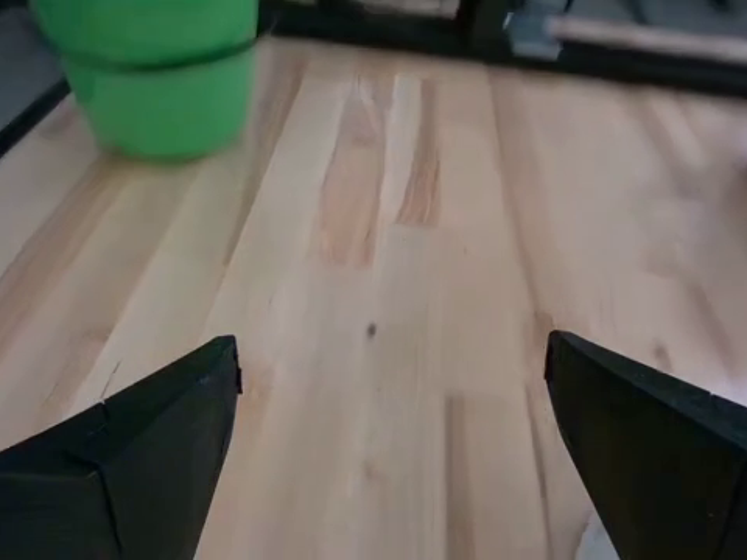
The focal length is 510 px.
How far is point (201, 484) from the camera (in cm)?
8.6
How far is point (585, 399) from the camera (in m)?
0.09
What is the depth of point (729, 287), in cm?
33.7
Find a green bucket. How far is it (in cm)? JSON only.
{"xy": [156, 53], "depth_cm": 29.4}
